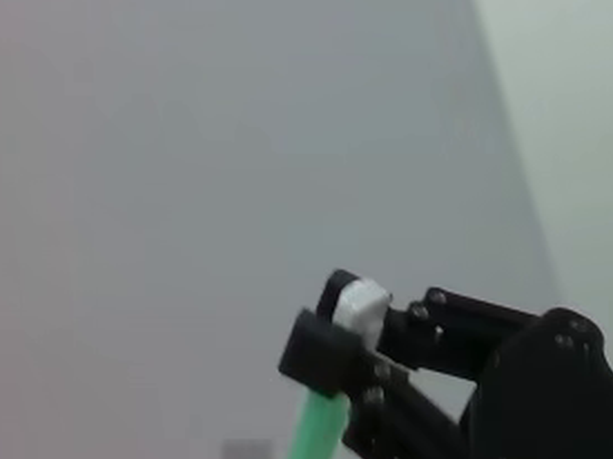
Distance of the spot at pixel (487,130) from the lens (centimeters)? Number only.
78.7

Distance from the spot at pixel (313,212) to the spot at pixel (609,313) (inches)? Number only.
80.4

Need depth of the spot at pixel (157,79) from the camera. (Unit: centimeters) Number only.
82.2

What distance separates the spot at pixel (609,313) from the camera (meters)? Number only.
2.747

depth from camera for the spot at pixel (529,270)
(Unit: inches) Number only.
30.9

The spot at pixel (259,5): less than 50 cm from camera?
no

